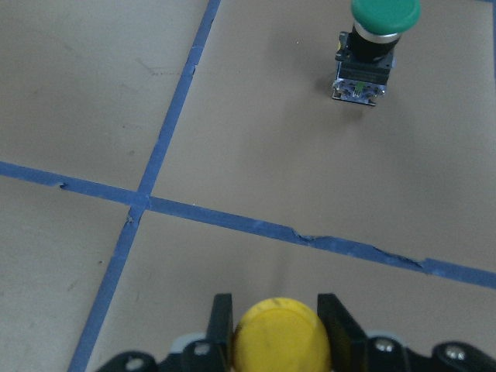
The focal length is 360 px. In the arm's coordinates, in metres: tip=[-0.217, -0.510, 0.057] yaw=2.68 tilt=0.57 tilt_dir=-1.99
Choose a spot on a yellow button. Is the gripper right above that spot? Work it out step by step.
Yellow button: at (280, 335)
Where the gripper would land: (276, 315)
Offset right in the picture ≈ 0.001 m
Offset up in the picture ≈ -0.008 m
Picture right, in the arm's axes = (cos(yaw), sin(yaw)) = (cos(2.68), sin(2.68)) = (-0.895, 0.445)
Picture up, in the arm's axes = (-sin(yaw), cos(yaw)) = (-0.445, -0.895)
Move = offset right * picture right + offset up * picture up = 0.001 * (-0.895, 0.445) + (-0.008) * (-0.445, -0.895) = (0.003, 0.008) m
Goal = tip + move = (-0.217, -0.510) + (0.003, 0.008) = (-0.214, -0.502) m
Distance to move = sqrt(0.003^2 + 0.008^2) = 0.009 m
Lined up (within 0.02 m)? 0.009 < 0.02, so yes
